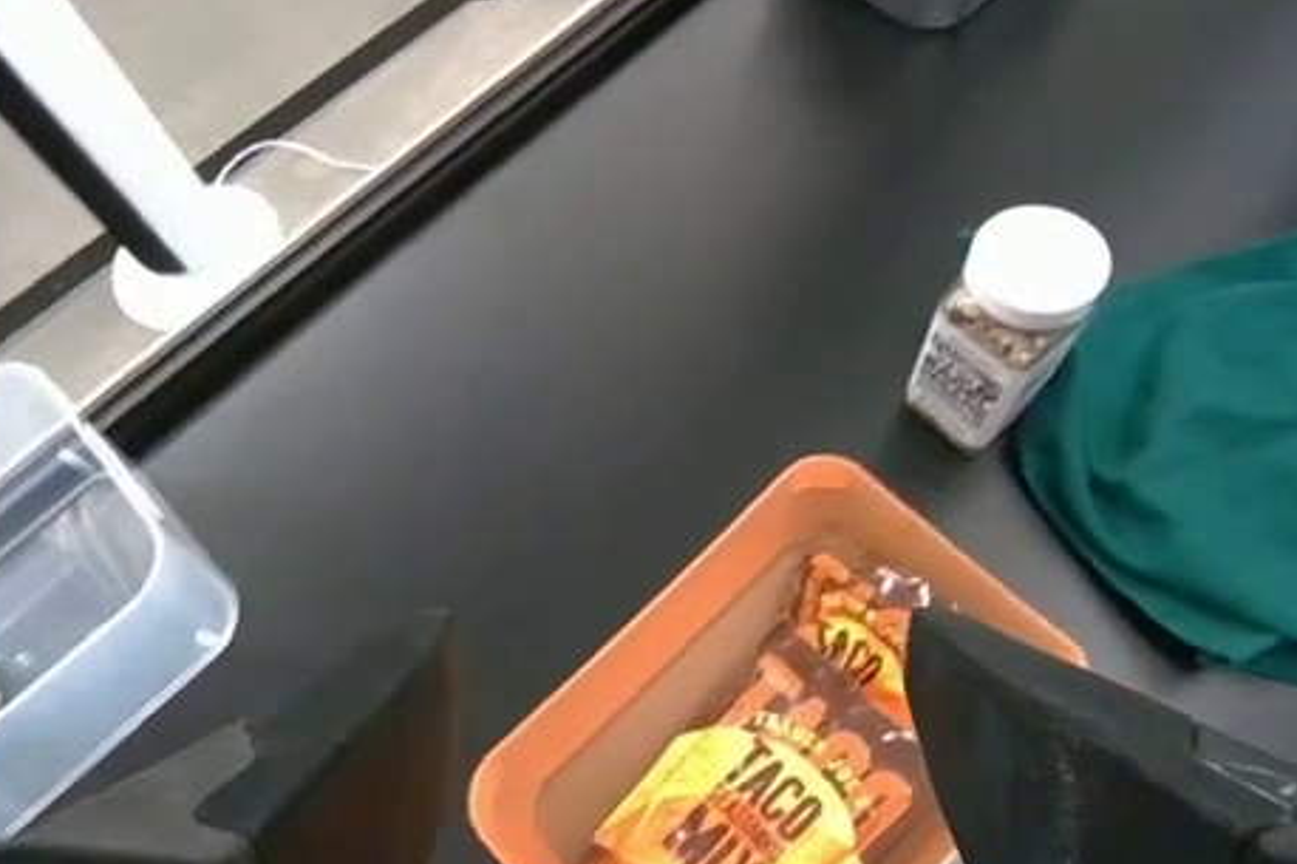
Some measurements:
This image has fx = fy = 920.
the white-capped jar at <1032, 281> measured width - 5 centimetres
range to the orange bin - 36 centimetres
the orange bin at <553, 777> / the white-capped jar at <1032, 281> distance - 25 centimetres
